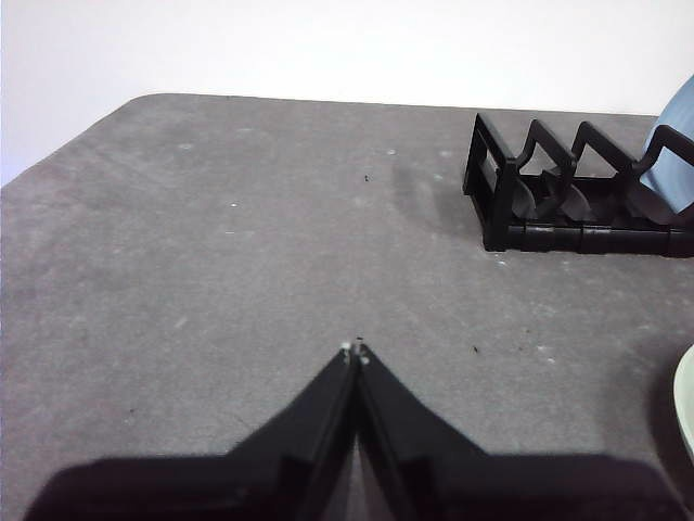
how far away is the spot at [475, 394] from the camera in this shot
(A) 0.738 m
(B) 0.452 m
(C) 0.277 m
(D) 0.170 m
(C)
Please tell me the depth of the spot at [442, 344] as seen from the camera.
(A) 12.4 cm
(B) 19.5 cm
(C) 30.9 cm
(C)
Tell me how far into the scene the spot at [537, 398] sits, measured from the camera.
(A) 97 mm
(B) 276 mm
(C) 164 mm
(B)
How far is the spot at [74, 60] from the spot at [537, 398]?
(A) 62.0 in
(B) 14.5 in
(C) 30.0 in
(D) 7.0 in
(C)
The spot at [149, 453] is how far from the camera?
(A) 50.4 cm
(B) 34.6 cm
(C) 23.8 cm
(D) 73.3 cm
(C)
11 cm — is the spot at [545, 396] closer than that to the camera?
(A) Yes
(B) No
(B)
